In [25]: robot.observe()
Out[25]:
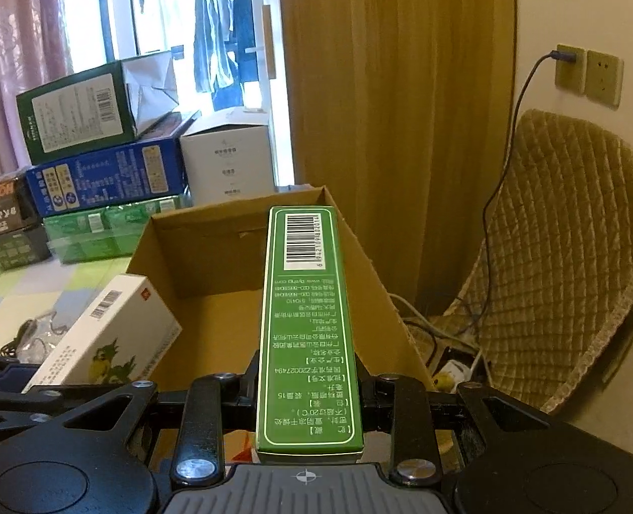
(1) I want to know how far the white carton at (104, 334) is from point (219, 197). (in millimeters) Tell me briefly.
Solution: approx 441 mm
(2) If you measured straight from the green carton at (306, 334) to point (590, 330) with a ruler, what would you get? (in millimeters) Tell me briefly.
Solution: roughly 573 mm
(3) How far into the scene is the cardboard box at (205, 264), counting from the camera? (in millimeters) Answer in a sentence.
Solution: The depth is 454 mm.
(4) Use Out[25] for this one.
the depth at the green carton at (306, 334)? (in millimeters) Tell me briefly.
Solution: 109 mm from the camera.
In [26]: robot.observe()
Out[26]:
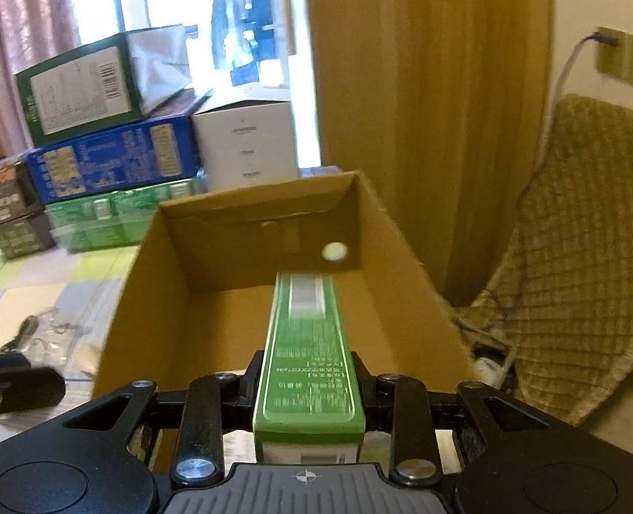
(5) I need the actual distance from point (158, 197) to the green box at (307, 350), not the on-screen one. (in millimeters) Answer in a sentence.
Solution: They're about 457 mm apart.
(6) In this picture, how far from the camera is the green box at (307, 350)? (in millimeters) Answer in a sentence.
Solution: I'd estimate 105 mm.
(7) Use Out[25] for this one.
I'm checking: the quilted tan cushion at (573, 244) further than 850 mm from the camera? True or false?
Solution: False.
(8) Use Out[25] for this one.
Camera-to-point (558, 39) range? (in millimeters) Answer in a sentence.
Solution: Point (558, 39) sits about 520 mm away.
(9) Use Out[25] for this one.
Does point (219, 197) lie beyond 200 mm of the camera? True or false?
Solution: True.
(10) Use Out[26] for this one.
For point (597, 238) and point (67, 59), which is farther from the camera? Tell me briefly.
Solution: Probably point (597, 238).
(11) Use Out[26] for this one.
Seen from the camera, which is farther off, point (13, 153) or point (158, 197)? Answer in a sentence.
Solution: I think point (13, 153).
